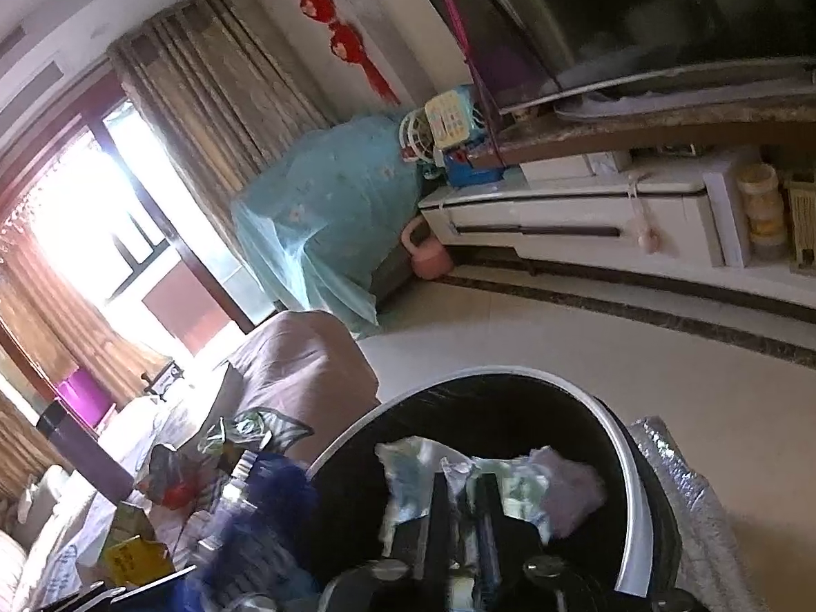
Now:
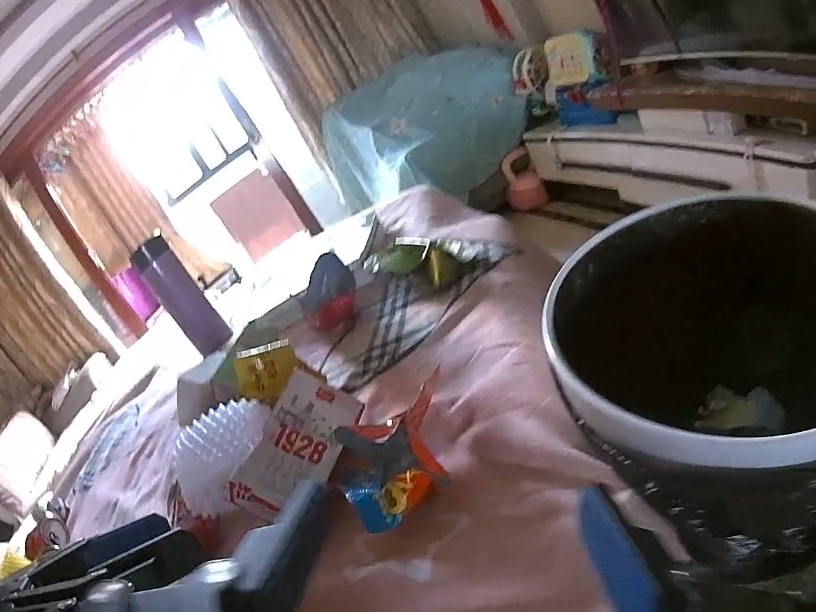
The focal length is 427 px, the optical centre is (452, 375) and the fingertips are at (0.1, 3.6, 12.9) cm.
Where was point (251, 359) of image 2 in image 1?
[115, 552]
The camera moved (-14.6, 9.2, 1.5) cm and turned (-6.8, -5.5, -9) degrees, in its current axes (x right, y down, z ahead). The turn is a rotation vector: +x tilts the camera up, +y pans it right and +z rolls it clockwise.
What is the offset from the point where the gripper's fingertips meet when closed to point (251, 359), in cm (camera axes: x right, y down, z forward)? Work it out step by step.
Match in image 1: (115, 552)
Lens distortion: too large to triangulate
Depth ~ 30.1 cm
Right of the camera ~ -15.4 cm
Down from the camera ~ -1.2 cm
From the fingertips = (right, down, depth) - fingertips = (-15.4, -1.2, 30.1) - (0.1, 3.6, 12.9) = (-15.5, -4.8, 17.2) cm
Would closing now pinch that exact spot? no
